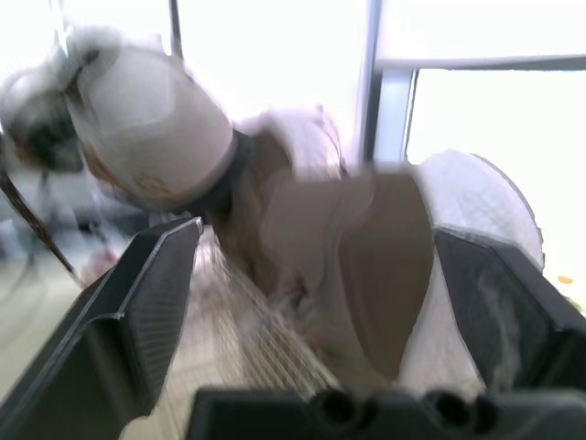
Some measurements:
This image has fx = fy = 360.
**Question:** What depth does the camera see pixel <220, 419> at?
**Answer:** 4.7 cm.

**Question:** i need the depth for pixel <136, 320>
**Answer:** 6.4 cm.

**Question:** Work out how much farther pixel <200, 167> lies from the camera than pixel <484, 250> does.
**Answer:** 17.1 cm.

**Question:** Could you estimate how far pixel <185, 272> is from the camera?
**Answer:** 9.0 cm.

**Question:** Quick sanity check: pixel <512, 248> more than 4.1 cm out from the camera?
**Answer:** Yes.

